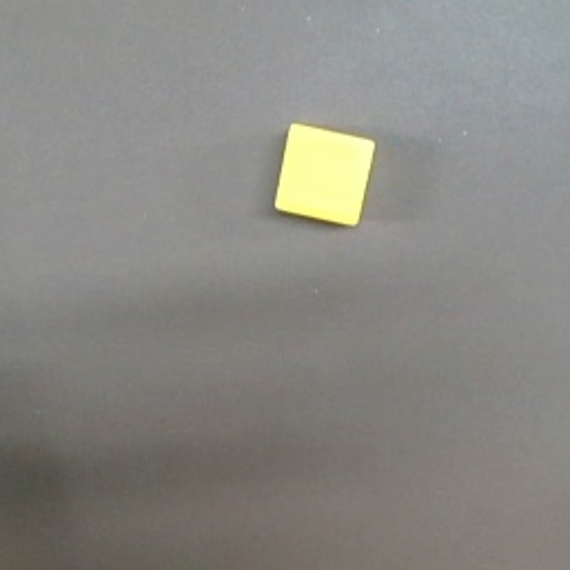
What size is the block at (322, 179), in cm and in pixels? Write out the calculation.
Real size ~ 5.3 cm
Edges: (315, 220), (333, 129)
Apparent size = sqrt((333 - 315)**2 + (220 - 129)**2) = 93 px
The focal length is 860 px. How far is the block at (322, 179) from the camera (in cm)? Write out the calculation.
Depth = focal length * real size / apparent size = 860 * 5.3 / 93 = 49.0 cm
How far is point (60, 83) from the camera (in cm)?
53.8
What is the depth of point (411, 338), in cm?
57.1
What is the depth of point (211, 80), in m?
0.533
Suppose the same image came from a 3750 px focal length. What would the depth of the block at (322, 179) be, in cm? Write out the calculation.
Depth = focal length * real size / apparent size = 3750 * 5.3 / 93 = 213.7 cm
